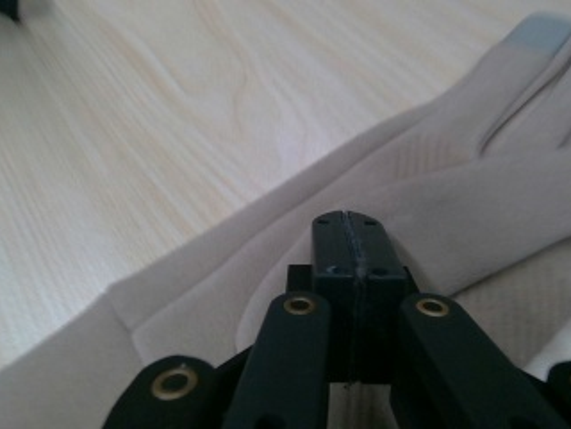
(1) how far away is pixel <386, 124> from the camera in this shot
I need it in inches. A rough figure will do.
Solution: about 5 inches
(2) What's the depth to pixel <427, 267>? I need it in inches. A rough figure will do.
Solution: about 4 inches
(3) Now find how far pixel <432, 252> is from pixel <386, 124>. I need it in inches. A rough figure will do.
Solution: about 2 inches
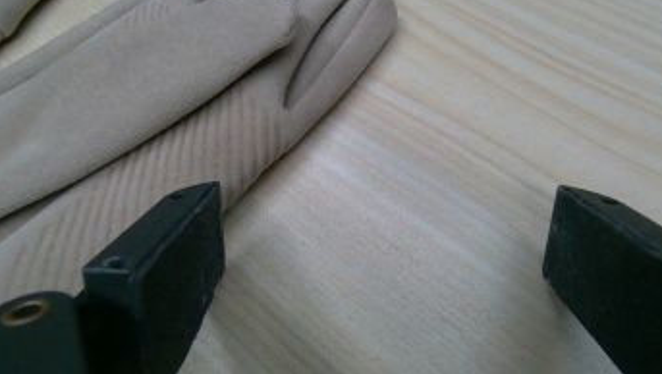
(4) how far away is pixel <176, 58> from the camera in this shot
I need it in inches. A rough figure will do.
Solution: about 5 inches
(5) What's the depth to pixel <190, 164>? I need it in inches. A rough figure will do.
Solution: about 4 inches
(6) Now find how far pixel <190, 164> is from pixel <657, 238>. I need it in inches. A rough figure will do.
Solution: about 4 inches
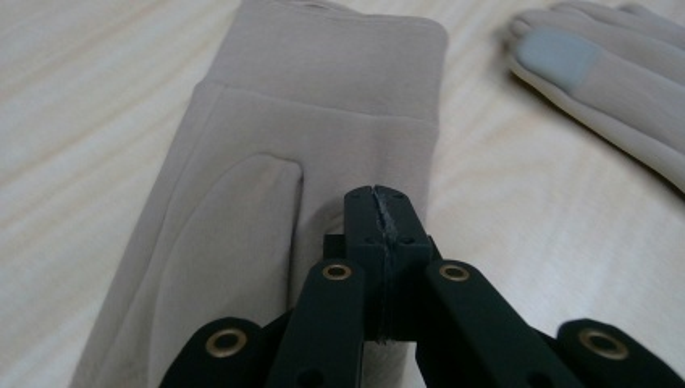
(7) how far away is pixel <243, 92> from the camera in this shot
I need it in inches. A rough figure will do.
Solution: about 5 inches
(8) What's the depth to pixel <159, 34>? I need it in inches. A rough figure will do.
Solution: about 6 inches
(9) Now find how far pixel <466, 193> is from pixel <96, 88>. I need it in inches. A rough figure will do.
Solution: about 6 inches
